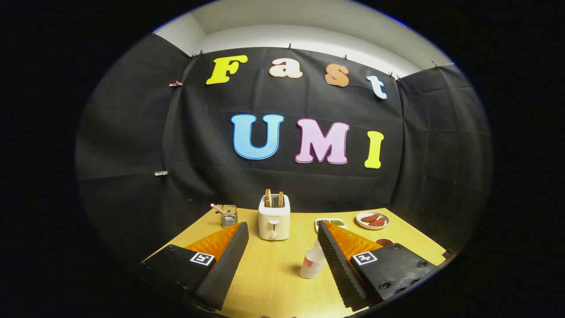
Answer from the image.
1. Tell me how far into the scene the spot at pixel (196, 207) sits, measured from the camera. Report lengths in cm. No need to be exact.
78 centimeters.
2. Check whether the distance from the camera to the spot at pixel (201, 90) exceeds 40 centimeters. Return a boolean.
True
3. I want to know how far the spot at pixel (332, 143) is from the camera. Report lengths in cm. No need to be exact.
85 centimeters.
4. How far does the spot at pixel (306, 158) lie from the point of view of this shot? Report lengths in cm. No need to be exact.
84 centimeters.
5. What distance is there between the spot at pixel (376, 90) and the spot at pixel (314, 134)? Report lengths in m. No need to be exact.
0.76 meters.
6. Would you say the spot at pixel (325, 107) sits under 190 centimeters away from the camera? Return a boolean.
True
